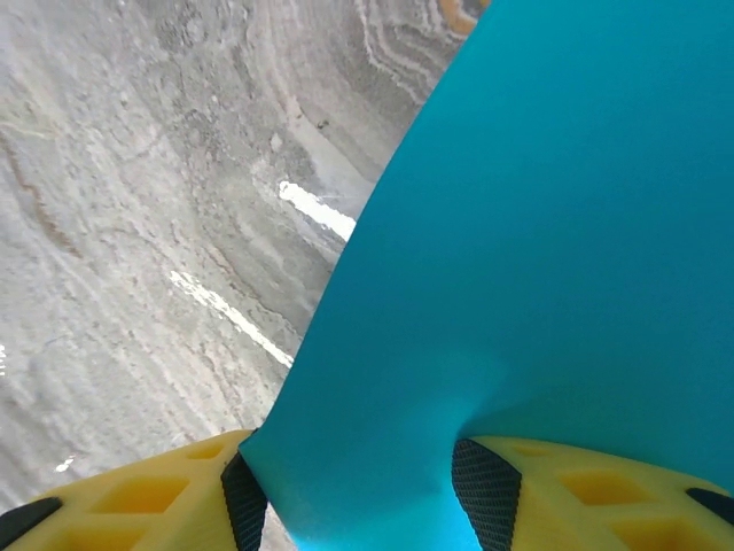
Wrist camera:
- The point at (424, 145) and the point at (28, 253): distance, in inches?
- approximately 4.9 inches
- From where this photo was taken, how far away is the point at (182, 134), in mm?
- approximately 89 millimetres
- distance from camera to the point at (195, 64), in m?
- approximately 0.082 metres
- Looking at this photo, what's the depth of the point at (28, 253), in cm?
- approximately 12.8 centimetres
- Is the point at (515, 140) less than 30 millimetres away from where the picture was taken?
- no
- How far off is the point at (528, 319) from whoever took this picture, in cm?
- approximately 7.2 centimetres
